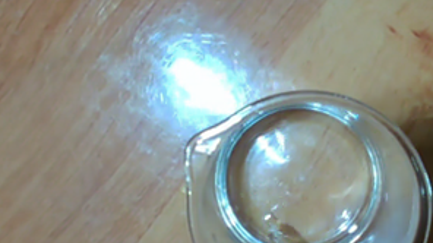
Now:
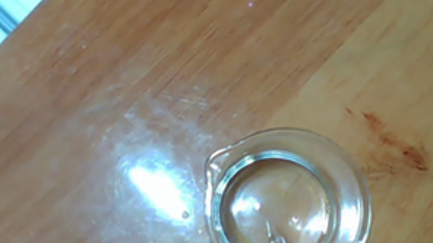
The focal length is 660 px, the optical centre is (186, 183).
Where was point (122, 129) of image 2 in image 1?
[93, 85]
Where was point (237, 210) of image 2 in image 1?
[250, 179]
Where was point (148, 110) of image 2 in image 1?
[123, 56]
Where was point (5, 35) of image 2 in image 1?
out of view
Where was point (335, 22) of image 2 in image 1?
out of view
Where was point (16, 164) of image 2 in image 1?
out of view
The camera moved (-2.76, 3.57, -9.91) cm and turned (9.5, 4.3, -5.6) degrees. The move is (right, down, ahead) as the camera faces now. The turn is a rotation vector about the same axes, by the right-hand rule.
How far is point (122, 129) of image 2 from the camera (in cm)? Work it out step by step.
Same point in image 1: (93, 85)
Lens distortion: small
Without the rotation = (93, 85) rotated by (-9.5, -4.3, 5.6) degrees = (48, 183)
Parallax in x = 48 − 122 = -74 px
Pixels from centre = 48 − 186 = -138 px
Depth = (focal length × move right − pixels from centre × move ahead) ÷ parallax = (660 × (-2.76) − (-138) × (-9.91)) ÷ (-74) = (-1821.6 − 1367.58) ÷ (-74) = -3189.18 ÷ (-74) = 43.1 cm
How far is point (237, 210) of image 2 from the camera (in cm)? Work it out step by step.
Same point in image 1: (250, 179)
Lens distortion: small
Without the rotation = (250, 179) rotated by (-9.5, -4.3, 5.6) degrees = (195, 293)
Parallax in y = 293 − 210 = 83 px
Pixels from centre = 293 − 183 = 110 px
Depth = (focal length × move down − pixels from centre × move ahead) ÷ parallax = (660 × 3.57 − 110 × (-9.91)) ÷ 83 = (2356.2 − (-1090.1)) ÷ 83 = 3446.3 ÷ 83 = 41.5 cm
